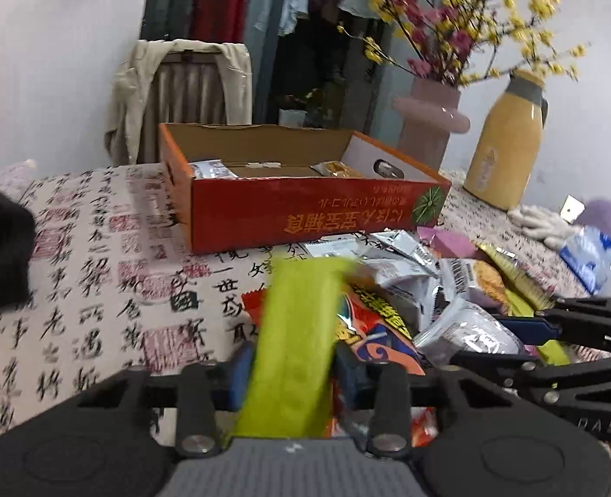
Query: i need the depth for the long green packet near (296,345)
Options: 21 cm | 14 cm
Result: 14 cm
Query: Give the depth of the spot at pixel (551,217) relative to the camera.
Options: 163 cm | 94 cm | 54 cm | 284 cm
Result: 54 cm
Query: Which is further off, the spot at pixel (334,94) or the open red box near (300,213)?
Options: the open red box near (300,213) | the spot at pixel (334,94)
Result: the spot at pixel (334,94)
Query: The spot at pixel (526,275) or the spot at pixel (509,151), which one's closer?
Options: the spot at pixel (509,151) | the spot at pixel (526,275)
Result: the spot at pixel (526,275)
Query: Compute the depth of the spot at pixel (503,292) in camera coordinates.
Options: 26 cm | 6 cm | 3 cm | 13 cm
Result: 26 cm
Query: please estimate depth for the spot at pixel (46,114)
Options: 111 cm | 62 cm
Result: 111 cm
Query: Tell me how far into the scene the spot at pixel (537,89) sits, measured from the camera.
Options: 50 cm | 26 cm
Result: 50 cm
